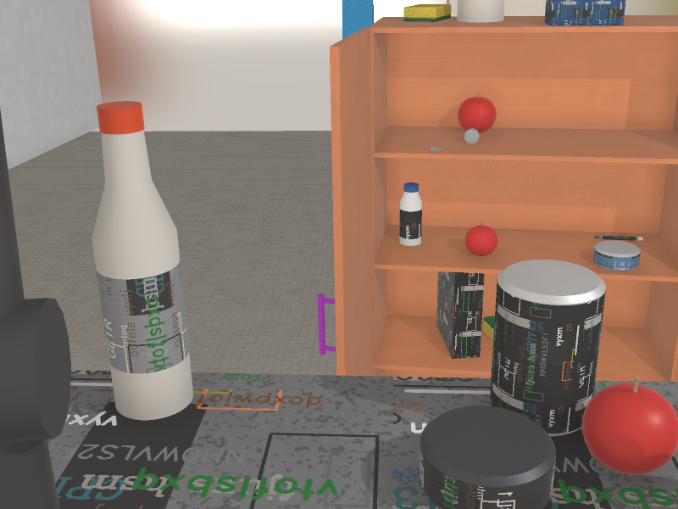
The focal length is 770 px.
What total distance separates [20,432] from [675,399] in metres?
0.489

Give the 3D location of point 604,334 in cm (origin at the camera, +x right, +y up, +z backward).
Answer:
(59.3, -17.9, -171.7)

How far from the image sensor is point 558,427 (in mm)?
542

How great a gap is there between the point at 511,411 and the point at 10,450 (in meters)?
0.329

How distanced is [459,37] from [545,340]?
46.45 inches

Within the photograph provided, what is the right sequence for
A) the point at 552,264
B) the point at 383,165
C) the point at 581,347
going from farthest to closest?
the point at 383,165 → the point at 552,264 → the point at 581,347

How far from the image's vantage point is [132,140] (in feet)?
1.709

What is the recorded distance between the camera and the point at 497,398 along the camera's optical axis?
0.563 meters

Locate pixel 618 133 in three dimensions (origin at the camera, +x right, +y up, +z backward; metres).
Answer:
(0.566, 0.245, -1.560)

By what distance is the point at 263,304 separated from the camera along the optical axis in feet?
8.079

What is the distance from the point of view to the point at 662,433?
18.95 inches

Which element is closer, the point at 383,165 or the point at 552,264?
the point at 552,264

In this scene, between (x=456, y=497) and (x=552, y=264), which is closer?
(x=456, y=497)

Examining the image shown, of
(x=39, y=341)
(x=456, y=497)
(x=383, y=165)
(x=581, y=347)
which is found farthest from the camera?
(x=383, y=165)

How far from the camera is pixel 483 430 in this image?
0.498m

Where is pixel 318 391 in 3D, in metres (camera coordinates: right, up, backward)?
(-0.017, -0.109, -0.613)

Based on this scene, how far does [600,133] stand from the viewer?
1.563 meters

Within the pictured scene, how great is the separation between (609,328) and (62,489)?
147.2 cm

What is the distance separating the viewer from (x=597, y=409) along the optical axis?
50.0 centimetres

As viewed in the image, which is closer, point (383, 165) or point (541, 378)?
point (541, 378)

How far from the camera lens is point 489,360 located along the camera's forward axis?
5.313ft

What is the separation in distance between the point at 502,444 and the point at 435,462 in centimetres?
4.7

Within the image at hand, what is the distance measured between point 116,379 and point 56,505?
251 mm
